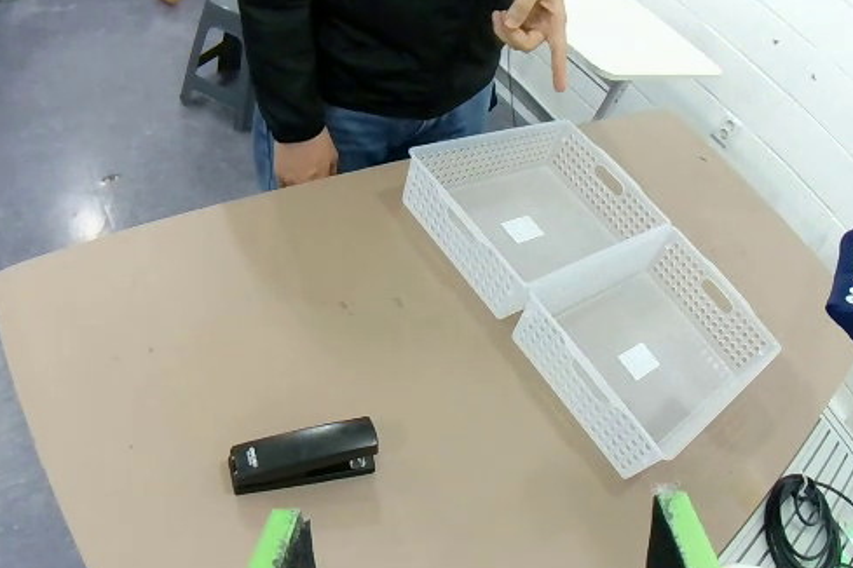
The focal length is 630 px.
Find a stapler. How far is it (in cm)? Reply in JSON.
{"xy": [304, 452], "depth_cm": 46.6}
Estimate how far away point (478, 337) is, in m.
0.649
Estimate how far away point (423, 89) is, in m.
0.757
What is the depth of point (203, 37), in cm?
183.0
